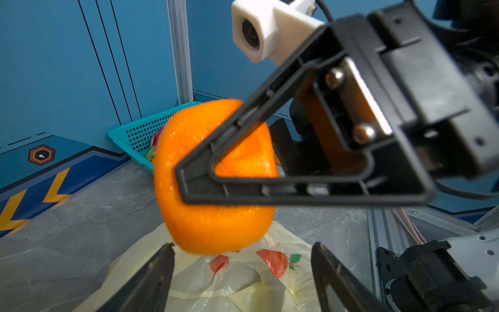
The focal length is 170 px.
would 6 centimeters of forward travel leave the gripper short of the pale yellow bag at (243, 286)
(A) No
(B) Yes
B
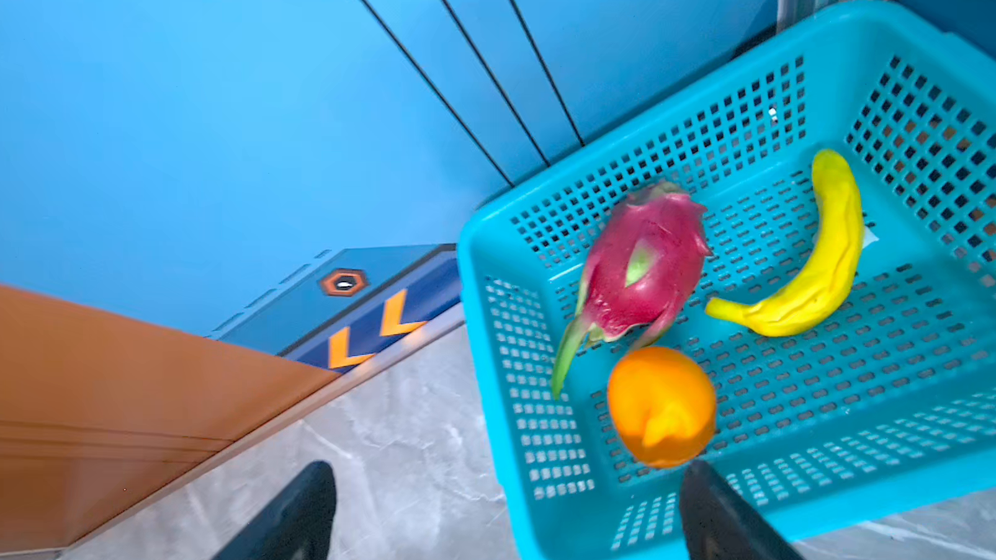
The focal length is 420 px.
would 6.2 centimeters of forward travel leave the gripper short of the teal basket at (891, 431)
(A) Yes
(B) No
A
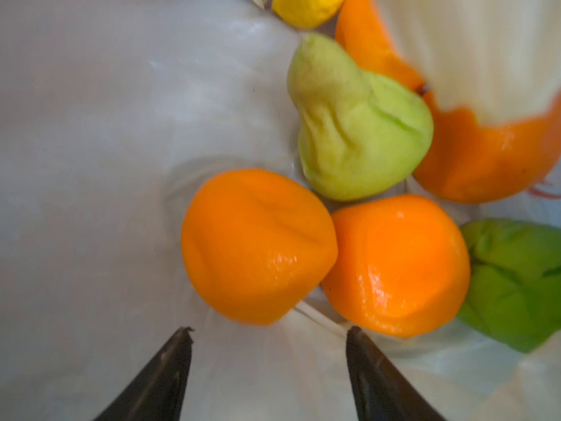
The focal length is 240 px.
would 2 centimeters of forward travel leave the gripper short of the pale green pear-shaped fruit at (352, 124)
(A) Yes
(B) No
A
